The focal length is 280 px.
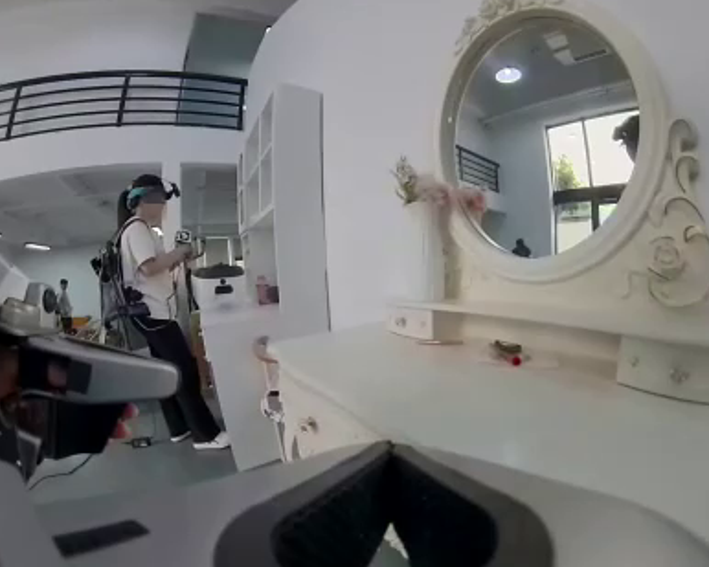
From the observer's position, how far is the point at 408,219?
66.7 centimetres

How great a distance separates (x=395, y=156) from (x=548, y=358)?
2.519ft

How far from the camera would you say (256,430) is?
1211 mm

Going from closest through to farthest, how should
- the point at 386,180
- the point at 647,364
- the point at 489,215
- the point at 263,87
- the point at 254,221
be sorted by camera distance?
the point at 647,364 → the point at 489,215 → the point at 386,180 → the point at 254,221 → the point at 263,87

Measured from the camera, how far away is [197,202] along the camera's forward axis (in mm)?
3279

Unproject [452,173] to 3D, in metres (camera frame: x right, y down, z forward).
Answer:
(0.247, -0.293, 0.675)

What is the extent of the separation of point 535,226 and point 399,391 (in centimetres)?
44.5

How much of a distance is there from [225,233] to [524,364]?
143.80 inches

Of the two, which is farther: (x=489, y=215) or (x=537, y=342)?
(x=489, y=215)

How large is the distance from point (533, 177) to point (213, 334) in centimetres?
124.8

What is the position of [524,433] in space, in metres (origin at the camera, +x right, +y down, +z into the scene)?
(0.172, 0.155, 0.226)

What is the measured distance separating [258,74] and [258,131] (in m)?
1.849

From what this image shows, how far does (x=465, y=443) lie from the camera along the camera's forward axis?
9.20 inches

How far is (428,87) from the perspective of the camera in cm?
72.7

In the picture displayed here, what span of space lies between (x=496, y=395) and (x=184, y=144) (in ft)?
13.121

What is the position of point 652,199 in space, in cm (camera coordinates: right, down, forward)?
(46.4, -15.4, 28.6)

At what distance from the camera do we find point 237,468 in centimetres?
116.1

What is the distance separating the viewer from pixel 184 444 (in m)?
1.367

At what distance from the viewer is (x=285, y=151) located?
50.28 inches

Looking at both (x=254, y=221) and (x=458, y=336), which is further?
(x=254, y=221)

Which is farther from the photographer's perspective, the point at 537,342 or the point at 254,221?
the point at 254,221

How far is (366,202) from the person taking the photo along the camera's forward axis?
1053 mm

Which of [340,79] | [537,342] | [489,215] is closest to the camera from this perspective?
[537,342]
